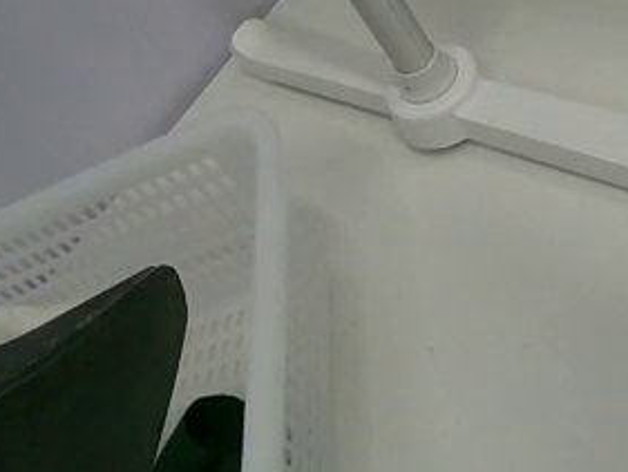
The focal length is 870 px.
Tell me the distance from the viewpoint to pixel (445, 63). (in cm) 46.6 centimeters
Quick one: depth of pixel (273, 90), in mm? 607 millimeters
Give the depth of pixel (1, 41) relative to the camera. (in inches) 22.5 inches
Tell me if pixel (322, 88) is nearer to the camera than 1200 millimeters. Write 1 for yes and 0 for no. 1
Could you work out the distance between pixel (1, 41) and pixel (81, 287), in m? 0.166 meters
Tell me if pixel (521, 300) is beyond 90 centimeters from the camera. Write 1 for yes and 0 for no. 0
